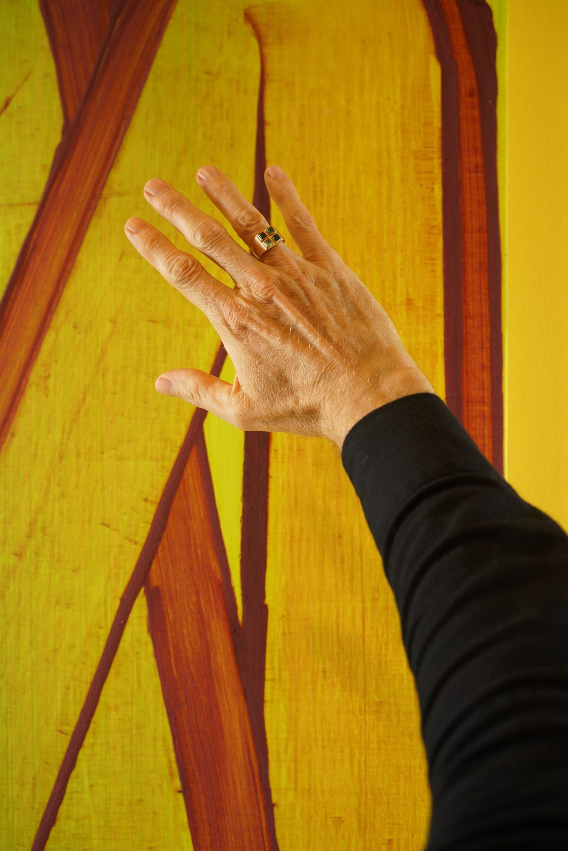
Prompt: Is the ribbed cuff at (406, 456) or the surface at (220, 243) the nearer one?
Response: That's the ribbed cuff at (406, 456).

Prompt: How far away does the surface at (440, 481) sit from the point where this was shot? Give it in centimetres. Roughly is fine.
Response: The depth is 37 cm.

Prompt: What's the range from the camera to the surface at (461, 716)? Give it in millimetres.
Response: Depth: 319 mm.

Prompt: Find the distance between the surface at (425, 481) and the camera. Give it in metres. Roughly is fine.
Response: Its depth is about 0.37 m.

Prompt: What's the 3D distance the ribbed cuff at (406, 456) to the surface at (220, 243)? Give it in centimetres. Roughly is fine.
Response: Around 24 cm.

